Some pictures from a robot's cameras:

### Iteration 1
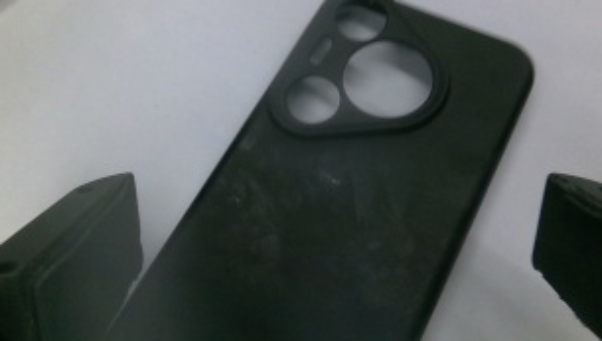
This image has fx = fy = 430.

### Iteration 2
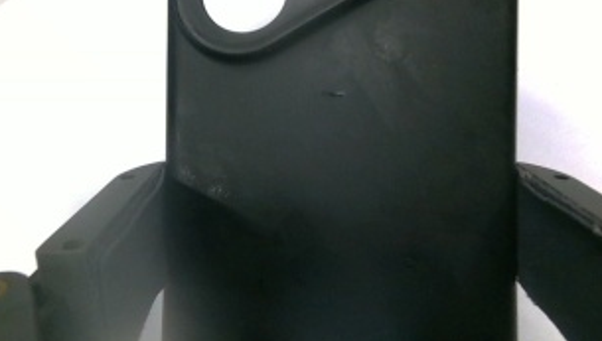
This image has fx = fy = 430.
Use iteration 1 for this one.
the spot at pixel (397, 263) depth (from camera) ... 118 mm
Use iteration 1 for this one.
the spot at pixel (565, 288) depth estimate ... 87 mm
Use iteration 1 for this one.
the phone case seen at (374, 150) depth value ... 130 mm
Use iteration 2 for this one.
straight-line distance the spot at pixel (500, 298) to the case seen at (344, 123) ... 44 mm
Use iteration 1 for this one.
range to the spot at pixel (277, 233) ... 125 mm
